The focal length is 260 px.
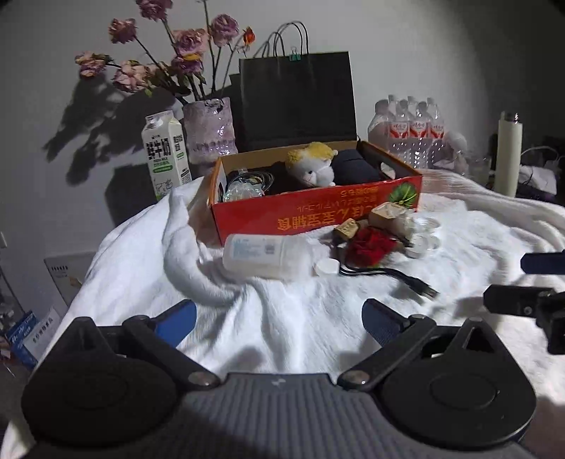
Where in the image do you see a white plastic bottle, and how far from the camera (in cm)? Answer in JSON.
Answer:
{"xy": [260, 254], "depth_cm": 25.0}

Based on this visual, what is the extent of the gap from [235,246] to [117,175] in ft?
2.093

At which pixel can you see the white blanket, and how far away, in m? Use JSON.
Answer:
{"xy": [282, 317], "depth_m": 0.213}

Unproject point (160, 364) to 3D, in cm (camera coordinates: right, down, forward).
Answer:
(-3.5, 3.7, 6.5)

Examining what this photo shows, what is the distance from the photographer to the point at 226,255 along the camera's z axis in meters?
0.263

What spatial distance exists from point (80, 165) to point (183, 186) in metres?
0.538

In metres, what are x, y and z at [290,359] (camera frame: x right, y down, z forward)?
(0.007, 0.094, 0.187)

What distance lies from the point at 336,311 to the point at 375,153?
1.234 feet

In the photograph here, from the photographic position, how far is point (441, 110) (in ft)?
1.948

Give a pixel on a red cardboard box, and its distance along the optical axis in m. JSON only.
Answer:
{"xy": [317, 212], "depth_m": 0.357}

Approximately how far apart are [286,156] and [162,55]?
44.7 centimetres

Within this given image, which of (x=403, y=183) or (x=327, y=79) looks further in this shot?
(x=327, y=79)

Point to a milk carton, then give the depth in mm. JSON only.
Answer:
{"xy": [166, 155], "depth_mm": 495}

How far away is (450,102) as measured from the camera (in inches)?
22.88

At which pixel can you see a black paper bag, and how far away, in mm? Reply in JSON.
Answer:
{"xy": [297, 102], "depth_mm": 516}

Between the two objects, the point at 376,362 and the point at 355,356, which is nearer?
the point at 376,362

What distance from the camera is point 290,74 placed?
0.494m

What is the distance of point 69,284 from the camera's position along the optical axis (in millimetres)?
842

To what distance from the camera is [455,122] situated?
0.607 metres

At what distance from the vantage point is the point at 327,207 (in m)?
0.355

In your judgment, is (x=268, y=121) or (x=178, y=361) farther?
(x=268, y=121)

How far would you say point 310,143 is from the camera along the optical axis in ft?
1.638

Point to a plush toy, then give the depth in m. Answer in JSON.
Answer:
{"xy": [312, 165], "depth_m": 0.441}
